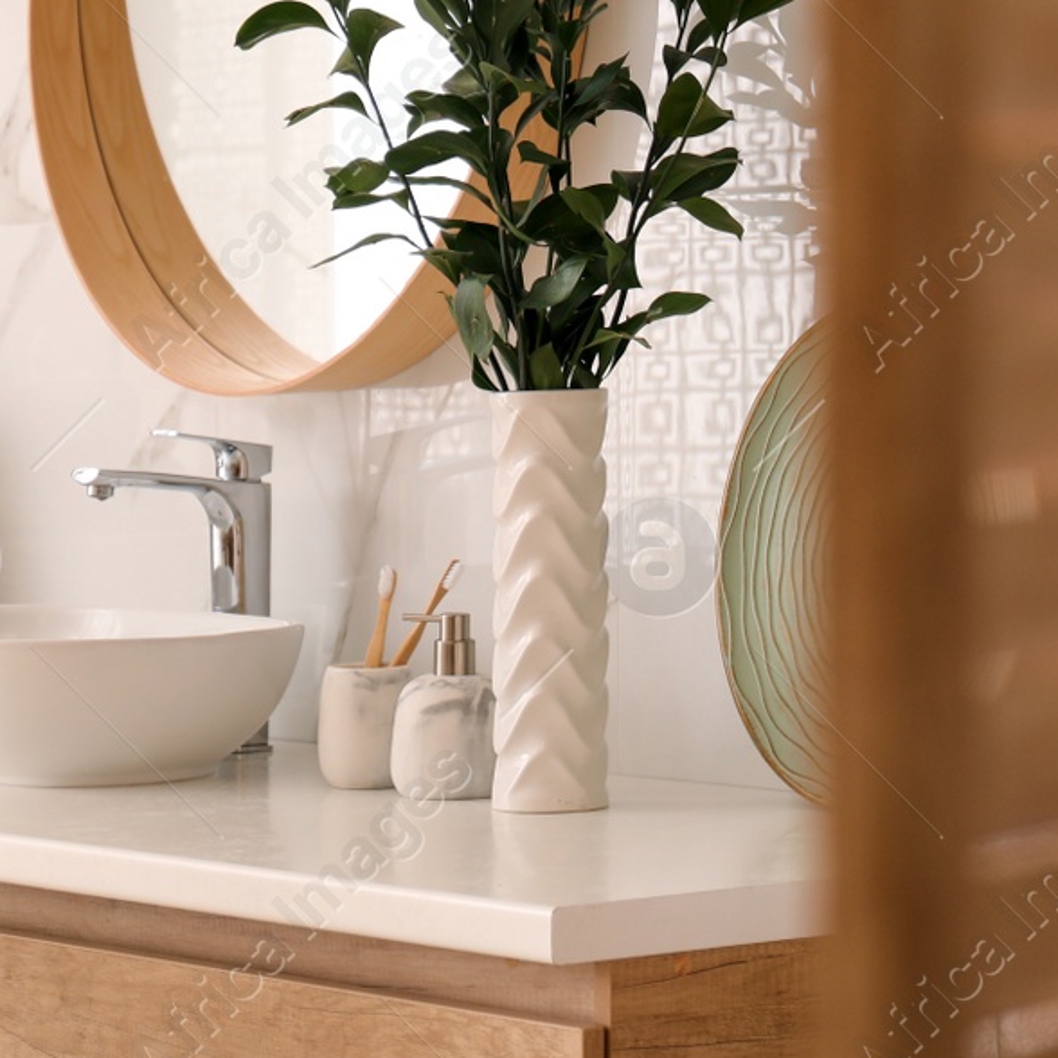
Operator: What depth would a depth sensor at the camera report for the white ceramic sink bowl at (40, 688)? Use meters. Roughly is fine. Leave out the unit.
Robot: 2.9
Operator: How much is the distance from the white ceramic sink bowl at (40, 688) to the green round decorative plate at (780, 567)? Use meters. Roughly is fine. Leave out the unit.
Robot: 0.6
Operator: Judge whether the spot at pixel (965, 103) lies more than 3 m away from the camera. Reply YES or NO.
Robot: NO.
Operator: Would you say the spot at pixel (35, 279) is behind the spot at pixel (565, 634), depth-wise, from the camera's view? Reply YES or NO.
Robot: YES.
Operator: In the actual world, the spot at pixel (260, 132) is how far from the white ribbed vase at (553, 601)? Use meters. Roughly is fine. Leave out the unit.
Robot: 0.7
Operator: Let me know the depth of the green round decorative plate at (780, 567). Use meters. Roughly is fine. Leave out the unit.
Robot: 2.8
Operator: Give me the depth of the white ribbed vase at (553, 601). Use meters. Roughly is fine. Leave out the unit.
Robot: 2.8
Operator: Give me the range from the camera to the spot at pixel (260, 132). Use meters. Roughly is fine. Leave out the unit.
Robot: 3.3
